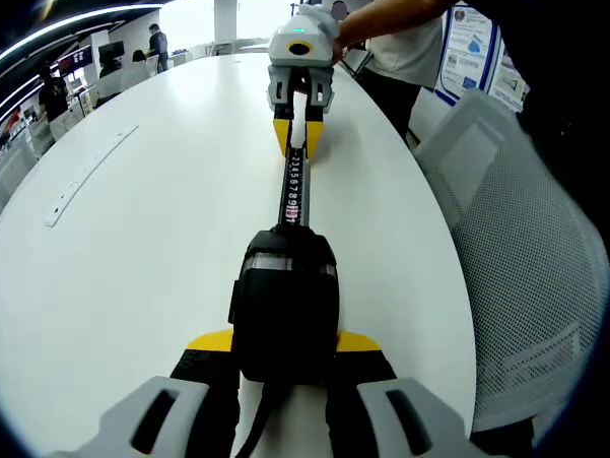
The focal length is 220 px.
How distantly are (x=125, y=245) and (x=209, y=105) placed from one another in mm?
380

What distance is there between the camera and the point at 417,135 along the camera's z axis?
1.831 m

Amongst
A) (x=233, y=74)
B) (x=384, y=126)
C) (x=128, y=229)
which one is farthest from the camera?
(x=233, y=74)

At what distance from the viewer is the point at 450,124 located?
0.988ft

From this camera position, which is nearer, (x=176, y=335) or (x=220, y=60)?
(x=176, y=335)

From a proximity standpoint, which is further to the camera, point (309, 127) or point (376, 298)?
point (309, 127)

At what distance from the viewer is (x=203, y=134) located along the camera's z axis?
30.3 centimetres

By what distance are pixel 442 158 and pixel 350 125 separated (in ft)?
0.625

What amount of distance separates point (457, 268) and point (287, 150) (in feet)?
0.827

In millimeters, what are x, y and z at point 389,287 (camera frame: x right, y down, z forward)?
(76, 52, 177)

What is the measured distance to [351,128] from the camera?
36.4cm

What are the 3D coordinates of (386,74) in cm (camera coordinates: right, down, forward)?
(34.5, -63.9, 67.1)

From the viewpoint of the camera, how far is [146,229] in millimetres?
181

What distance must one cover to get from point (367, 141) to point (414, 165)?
0.090m

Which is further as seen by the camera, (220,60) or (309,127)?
(220,60)

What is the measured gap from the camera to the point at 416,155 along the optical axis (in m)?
0.363

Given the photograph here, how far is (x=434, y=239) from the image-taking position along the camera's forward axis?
22.0 centimetres

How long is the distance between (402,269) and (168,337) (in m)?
0.214

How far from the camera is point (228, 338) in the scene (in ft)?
0.304

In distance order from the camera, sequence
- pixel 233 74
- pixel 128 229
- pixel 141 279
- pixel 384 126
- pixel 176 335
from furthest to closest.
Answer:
pixel 233 74 → pixel 384 126 → pixel 128 229 → pixel 141 279 → pixel 176 335

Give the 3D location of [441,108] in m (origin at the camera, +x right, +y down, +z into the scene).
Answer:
(1.204, -1.056, 1.372)

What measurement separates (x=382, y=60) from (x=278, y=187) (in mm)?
839

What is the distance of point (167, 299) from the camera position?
144mm
